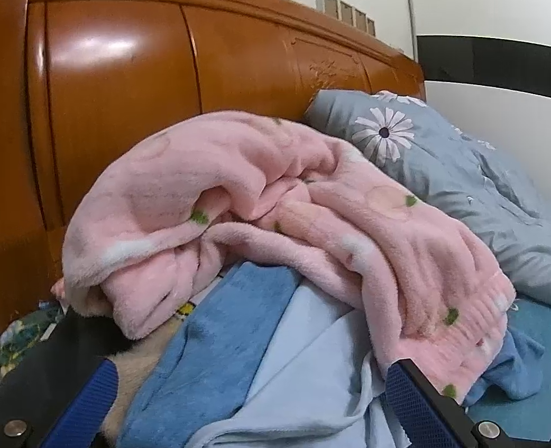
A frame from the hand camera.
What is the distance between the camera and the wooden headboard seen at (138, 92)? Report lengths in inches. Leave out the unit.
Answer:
17.7
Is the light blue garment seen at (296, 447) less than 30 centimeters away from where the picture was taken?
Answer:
yep
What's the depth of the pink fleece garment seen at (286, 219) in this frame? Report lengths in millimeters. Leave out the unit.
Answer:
259
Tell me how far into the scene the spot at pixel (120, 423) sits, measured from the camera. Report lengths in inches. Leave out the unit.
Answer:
4.6
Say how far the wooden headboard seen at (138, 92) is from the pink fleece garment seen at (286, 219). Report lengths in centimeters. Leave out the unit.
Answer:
35.8
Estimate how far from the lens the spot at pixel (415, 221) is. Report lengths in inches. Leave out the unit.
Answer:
9.0
